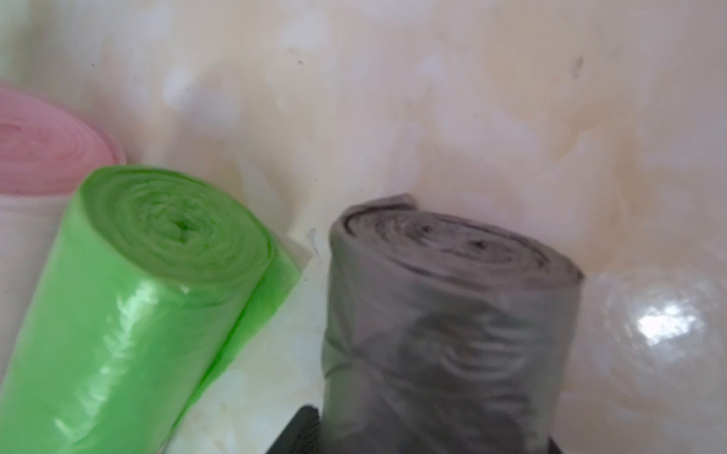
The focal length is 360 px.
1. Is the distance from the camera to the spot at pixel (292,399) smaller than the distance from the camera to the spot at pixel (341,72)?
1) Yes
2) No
2)
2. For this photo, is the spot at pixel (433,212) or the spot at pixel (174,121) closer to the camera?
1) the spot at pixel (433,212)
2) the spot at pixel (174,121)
1)
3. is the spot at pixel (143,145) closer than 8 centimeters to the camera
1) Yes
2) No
2)
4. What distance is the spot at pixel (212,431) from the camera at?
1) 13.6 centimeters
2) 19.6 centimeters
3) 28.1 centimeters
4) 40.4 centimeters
1)
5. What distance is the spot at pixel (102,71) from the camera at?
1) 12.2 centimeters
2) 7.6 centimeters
1)
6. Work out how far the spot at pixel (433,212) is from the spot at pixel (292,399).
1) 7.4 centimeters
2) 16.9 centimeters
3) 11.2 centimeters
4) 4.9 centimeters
1)
